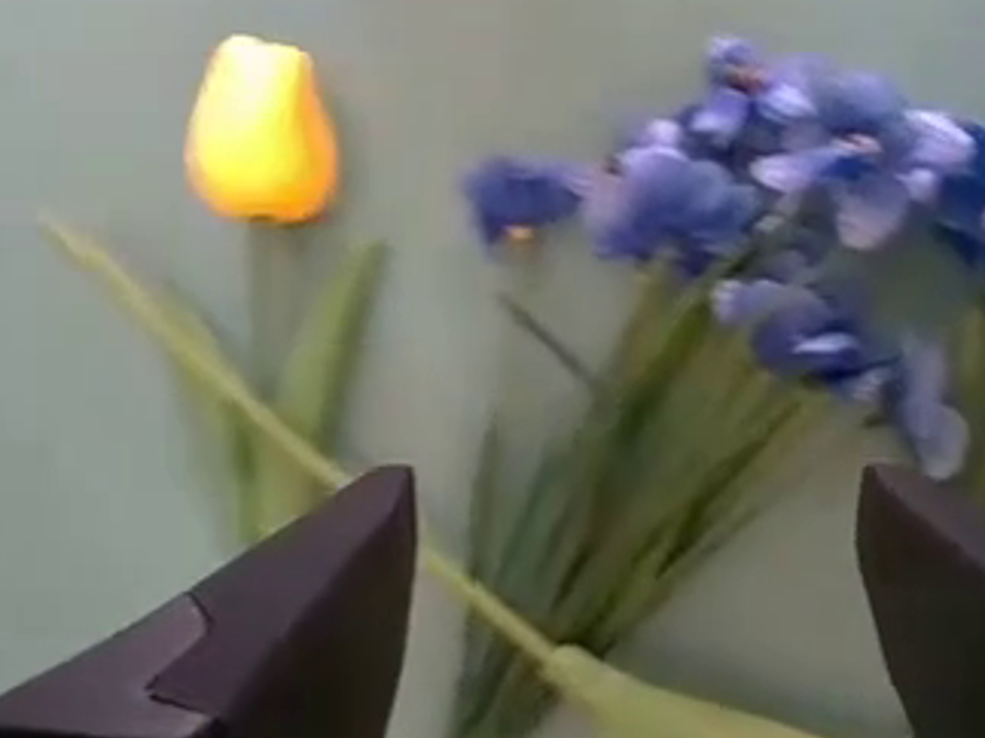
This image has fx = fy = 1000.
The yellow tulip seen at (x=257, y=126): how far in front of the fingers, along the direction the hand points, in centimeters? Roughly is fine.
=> 15
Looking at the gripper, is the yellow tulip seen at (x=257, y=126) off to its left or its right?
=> left
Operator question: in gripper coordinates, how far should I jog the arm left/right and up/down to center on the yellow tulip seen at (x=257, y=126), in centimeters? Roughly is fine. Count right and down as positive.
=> -9, -2
